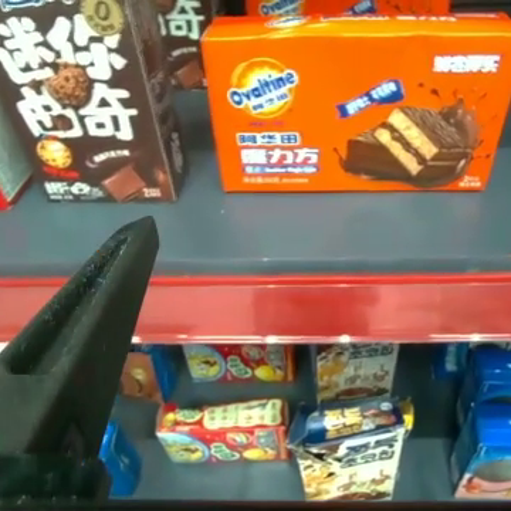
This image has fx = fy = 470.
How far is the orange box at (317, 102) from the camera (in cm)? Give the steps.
Physical span ≈ 17.0 cm
Endpoints: (211, 104), (509, 101)
Apparent span = √((509 - 211)² + (104 - 101)²) = 298 px
Depth = focal length · physical span / apparent span = 470 · 17.0 / 298 = 26.8 cm
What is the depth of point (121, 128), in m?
0.272
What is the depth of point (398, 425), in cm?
45.9
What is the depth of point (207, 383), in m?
0.658
